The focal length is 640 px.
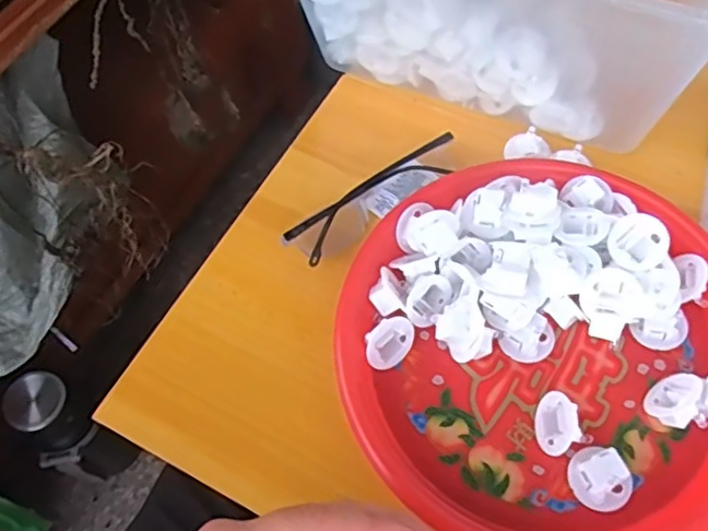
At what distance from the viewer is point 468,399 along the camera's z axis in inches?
14.51

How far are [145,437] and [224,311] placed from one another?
8.4cm

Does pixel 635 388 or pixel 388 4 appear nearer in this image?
pixel 635 388

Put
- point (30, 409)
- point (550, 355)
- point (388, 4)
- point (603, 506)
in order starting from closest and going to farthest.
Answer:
1. point (603, 506)
2. point (550, 355)
3. point (388, 4)
4. point (30, 409)

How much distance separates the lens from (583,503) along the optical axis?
0.336 m

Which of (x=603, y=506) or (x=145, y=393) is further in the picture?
(x=145, y=393)

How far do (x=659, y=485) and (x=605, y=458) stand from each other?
0.036 meters

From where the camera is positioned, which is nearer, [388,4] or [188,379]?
[188,379]

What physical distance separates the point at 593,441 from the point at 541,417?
0.099 feet

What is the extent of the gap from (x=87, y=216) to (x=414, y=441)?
1.345 feet

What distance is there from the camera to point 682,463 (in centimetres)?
34.4

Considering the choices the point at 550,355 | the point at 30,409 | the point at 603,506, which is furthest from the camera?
the point at 30,409

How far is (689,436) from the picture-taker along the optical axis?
13.79 inches

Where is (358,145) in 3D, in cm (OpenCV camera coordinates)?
(0.4, -9.0, 47.7)

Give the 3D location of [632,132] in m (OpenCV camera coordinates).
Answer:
(0.191, -0.091, 0.425)

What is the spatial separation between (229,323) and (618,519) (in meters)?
0.242

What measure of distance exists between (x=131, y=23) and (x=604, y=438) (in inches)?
20.83

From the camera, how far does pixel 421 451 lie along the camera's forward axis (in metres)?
0.355

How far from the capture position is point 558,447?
0.340 meters

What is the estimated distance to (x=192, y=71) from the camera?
0.666m

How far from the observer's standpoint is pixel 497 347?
1.243ft

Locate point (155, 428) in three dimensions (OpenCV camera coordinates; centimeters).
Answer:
(-11.3, 9.4, 37.8)

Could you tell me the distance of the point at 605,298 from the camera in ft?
1.189
